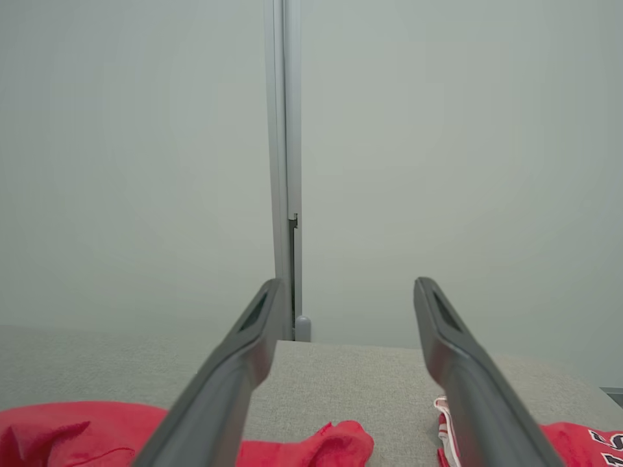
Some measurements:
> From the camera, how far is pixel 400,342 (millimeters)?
761 millimeters, roughly.
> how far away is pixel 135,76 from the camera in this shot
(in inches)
It's about 28.4 inches away.
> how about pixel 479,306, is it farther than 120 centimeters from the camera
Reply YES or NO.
NO
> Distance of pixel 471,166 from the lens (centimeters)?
64.6 centimeters, roughly.
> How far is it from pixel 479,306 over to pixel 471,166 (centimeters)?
32.4 centimeters or so.
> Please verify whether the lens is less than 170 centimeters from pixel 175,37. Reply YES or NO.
YES
